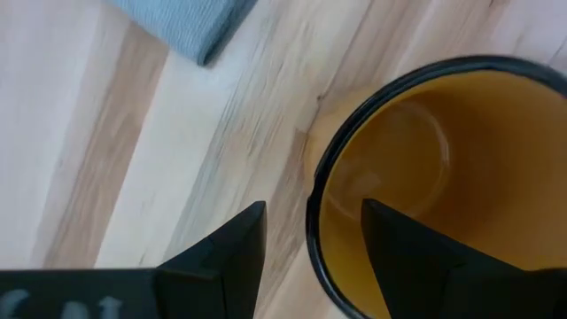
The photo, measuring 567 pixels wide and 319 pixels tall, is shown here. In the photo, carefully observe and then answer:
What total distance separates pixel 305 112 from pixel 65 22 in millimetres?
157

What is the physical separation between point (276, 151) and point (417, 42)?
11.4 centimetres

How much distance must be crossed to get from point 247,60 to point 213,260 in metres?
0.147

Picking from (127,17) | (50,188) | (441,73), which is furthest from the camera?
(50,188)

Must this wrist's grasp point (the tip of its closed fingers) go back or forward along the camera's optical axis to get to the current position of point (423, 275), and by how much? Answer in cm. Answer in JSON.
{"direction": "back", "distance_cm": 4.4}

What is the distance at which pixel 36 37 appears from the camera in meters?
0.175

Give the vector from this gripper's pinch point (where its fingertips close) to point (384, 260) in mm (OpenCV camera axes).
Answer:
(20, 10, -24)

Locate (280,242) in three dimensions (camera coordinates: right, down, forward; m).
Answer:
(-0.004, 0.059, 0.213)

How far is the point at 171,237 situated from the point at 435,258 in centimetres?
19.2

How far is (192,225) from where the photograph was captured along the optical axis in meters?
0.209

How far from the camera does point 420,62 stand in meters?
0.183

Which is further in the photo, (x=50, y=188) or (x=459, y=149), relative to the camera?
(x=50, y=188)

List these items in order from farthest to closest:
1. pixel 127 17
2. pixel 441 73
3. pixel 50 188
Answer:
pixel 50 188
pixel 127 17
pixel 441 73

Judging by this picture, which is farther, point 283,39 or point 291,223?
point 291,223

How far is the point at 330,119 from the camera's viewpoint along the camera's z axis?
0.189 meters

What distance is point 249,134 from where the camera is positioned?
193 millimetres

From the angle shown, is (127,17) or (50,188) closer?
(127,17)

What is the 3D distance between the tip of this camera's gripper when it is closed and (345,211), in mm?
95

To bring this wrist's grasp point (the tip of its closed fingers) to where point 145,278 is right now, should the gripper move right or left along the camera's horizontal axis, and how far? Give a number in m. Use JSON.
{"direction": "left", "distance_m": 0.027}

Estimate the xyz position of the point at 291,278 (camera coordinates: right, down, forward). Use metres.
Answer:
(0.004, 0.090, 0.221)

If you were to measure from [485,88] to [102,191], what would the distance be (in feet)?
0.759

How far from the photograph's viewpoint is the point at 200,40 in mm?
162

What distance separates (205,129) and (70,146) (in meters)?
0.093

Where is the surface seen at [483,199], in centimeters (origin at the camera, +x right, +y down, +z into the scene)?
(11.2, 2.1, 16.1)

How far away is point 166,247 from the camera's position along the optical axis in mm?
213

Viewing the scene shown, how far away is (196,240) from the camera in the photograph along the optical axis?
212mm

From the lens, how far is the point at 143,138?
19.2 centimetres
